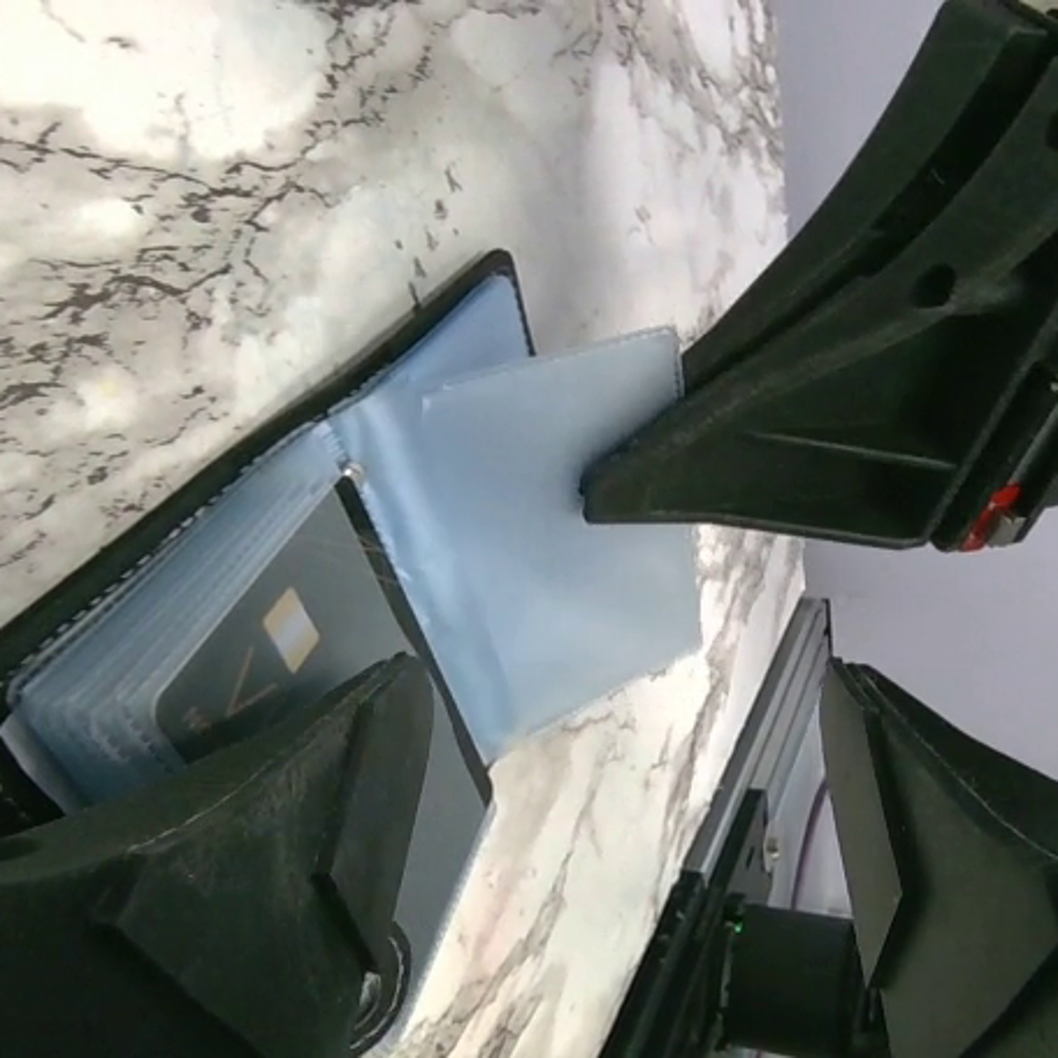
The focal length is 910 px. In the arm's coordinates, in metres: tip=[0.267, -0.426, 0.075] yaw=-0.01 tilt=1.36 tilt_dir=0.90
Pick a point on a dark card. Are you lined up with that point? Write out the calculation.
Dark card: pixel (263, 662)
Going straight down, the gripper lands at: (319, 670)
Offset right in the image ~ -0.033 m
Offset up in the image ~ 0.005 m
Image right, in the arm's axes = (cos(yaw), sin(yaw)) = (cos(-0.01), sin(-0.01)) = (1.000, -0.010)
Image up, in the arm's axes = (-sin(yaw), cos(yaw)) = (0.010, 1.000)
Move = offset right * image right + offset up * image up = -0.033 * (1.000, -0.010) + 0.005 * (0.010, 1.000) = (-0.033, 0.005) m
Target = tip + move = (0.267, -0.426) + (-0.033, 0.005) = (0.234, -0.421) m
Distance to move = sqrt((-0.033)**2 + 0.005**2) = 0.033 m
Lined up (within 0.02 m)? 0.033 >= 0.02, so no
